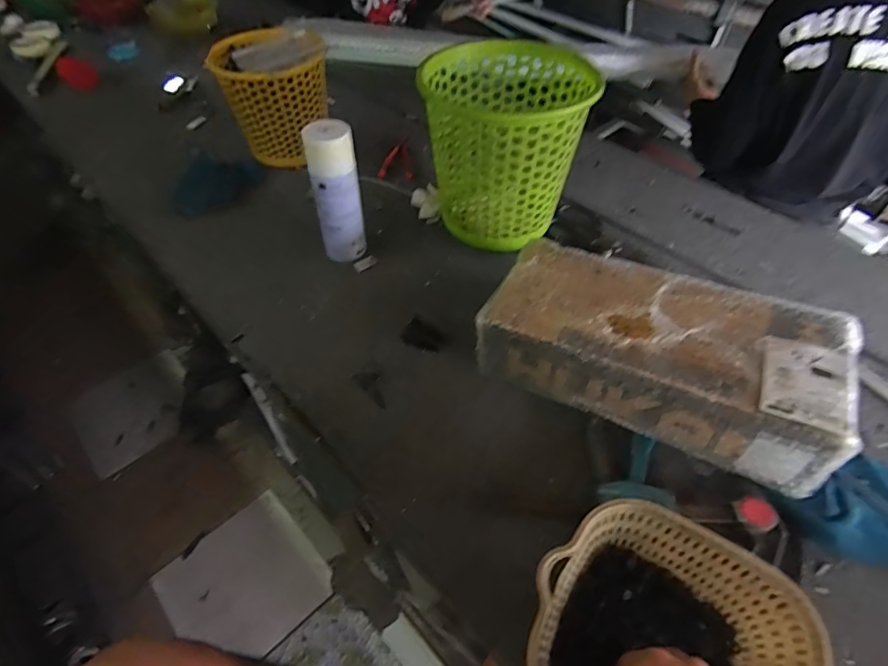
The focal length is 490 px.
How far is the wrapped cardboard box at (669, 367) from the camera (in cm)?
55.2
